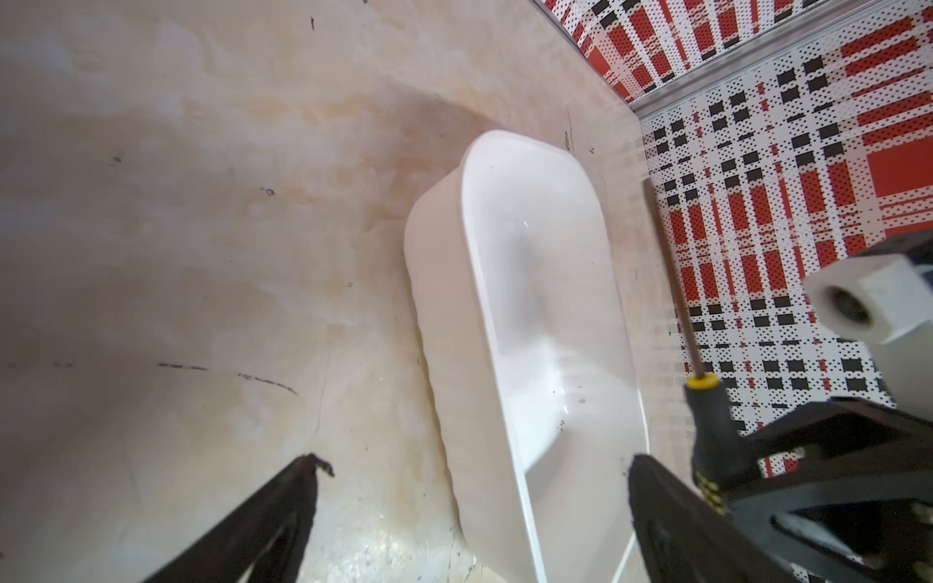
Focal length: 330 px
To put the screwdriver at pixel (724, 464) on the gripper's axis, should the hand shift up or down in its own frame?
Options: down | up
down
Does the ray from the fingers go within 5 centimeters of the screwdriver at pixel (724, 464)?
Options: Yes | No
No
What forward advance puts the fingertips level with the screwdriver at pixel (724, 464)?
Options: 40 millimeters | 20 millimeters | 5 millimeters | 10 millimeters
40 millimeters
